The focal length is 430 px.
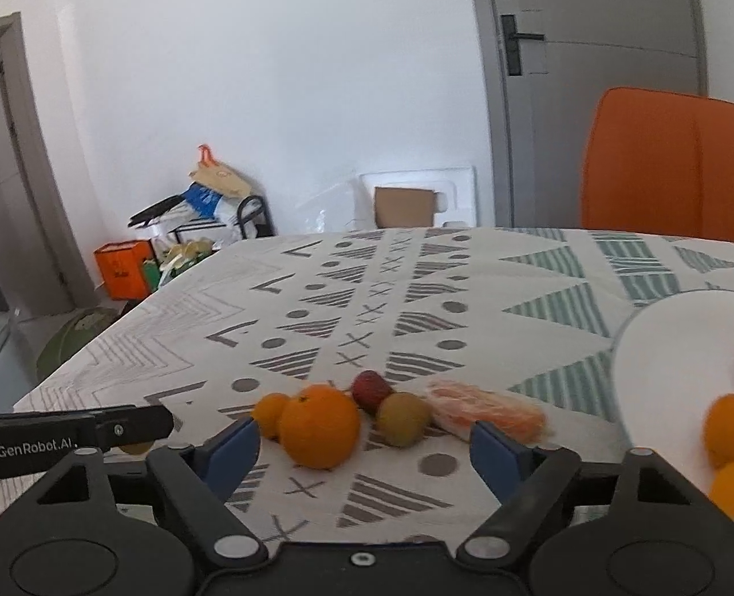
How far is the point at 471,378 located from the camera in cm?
23.7

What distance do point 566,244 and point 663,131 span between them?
37.7 centimetres

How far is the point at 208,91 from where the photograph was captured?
1665mm

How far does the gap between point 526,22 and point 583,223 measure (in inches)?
43.50

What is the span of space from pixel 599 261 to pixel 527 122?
126.1 cm

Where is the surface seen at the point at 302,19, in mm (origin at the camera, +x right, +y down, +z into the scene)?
(-251, -1099, 1411)

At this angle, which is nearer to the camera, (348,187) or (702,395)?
(702,395)

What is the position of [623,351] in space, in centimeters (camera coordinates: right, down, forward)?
(12.7, 2.5, 18.4)

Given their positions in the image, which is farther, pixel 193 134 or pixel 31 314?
pixel 31 314

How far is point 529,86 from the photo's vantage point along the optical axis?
4.298 ft

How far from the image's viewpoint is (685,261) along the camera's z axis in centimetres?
31.5

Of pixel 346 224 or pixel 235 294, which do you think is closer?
pixel 235 294

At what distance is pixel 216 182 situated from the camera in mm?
1725

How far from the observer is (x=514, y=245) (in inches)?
15.42

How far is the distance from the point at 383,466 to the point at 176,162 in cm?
208.3

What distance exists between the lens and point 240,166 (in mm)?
1812

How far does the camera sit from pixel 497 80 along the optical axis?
4.379 ft
